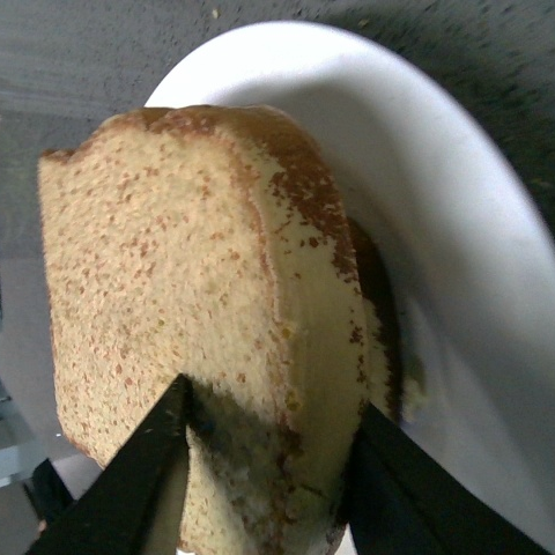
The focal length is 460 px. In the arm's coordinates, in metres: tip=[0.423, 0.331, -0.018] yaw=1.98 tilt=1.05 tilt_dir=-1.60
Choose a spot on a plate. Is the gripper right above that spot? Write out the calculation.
Plate: pixel (485, 294)
Going straight down, the gripper lands at: (246, 386)
Offset right in the picture: about 0.031 m
Offset up in the picture: about 0.022 m
Picture right, in the arm's axes = (cos(yaw), sin(yaw)) = (cos(1.98), sin(1.98)) = (-0.398, 0.917)
Picture up, in the arm's axes = (-sin(yaw), cos(yaw)) = (-0.917, -0.398)
Move = offset right * picture right + offset up * picture up = 0.031 * (-0.398, 0.917) + 0.022 * (-0.917, -0.398) = (-0.033, 0.020) m
New position = tip + move = (0.423, 0.331) + (-0.033, 0.020) = (0.390, 0.351) m
Length of the move = sqrt((-0.033)^2 + 0.020^2) = 0.039 m
Lined up (within 0.02 m)? 0.039 >= 0.02, so no
